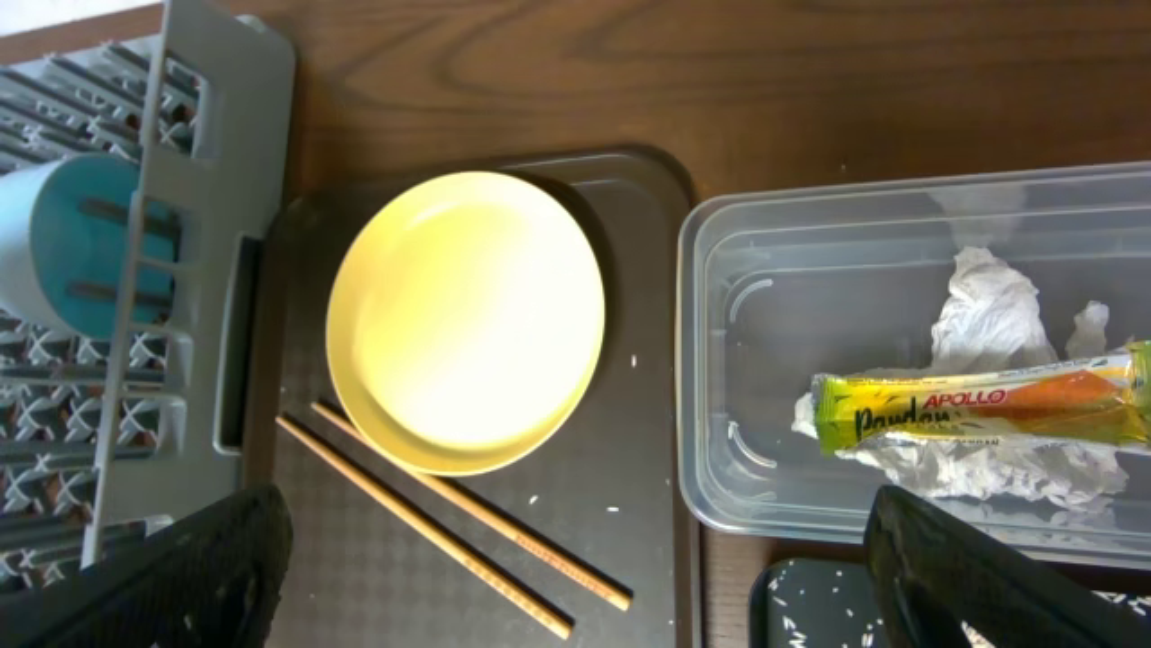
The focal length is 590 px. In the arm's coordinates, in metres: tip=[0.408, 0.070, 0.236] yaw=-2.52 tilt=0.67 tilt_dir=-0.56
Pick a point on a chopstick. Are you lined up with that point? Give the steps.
Chopstick: pixel (513, 593)
Spot straight below the gripper: (695, 465)
Error right in the image ≈ -0.107 m
Error up in the image ≈ -0.076 m
Image right, in the arm's axes = (cos(yaw), sin(yaw)) = (cos(-2.52), sin(-2.52)) = (-0.813, -0.582)
Image up, in the arm's axes = (-sin(yaw), cos(yaw)) = (0.582, -0.813)
Move = error right × image right + error up × image up = -0.107 × (-0.813, -0.582) + (-0.076) × (0.582, -0.813) = (0.043, 0.124) m
Target = tip + move = (0.408, 0.070) + (0.043, 0.124) = (0.451, 0.194) m
Distance to move = √(0.043² + 0.124²) = 0.131 m
Lined up (within 0.02 m)? 0.131 ≥ 0.02, so no
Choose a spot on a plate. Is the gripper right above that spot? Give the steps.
Plate: pixel (464, 306)
Spot straight below the gripper: (695, 465)
Error right in the image ≈ -0.143 m
Error up in the image ≈ 0.095 m
Image right, in the arm's axes = (cos(yaw), sin(yaw)) = (cos(-2.52), sin(-2.52)) = (-0.813, -0.582)
Image up, in the arm's axes = (-sin(yaw), cos(yaw)) = (0.582, -0.813)
Move = error right × image right + error up × image up = -0.143 × (-0.813, -0.582) + 0.095 × (0.582, -0.813) = (0.172, 0.006) m
Target = tip + move = (0.408, 0.070) + (0.172, 0.006) = (0.580, 0.076) m
Distance to move = √(0.172² + 0.006²) = 0.172 m
Lined up (within 0.02 m)? 0.172 ≥ 0.02, so no
